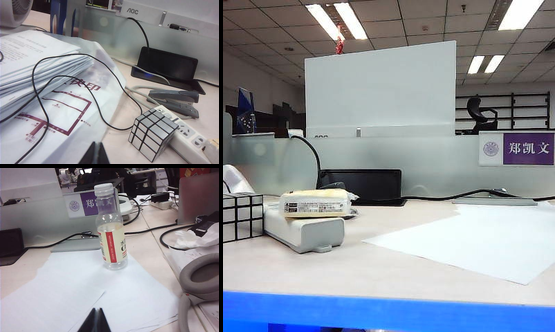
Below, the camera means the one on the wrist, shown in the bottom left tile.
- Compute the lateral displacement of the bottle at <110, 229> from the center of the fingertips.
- The left-right offset of the bottle at <110, 229> with respect to the end effector is 1 mm right.
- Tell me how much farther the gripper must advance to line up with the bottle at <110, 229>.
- The forward distance from the fingertips along the gripper's pointing direction to the bottle at <110, 229> is 255 mm.
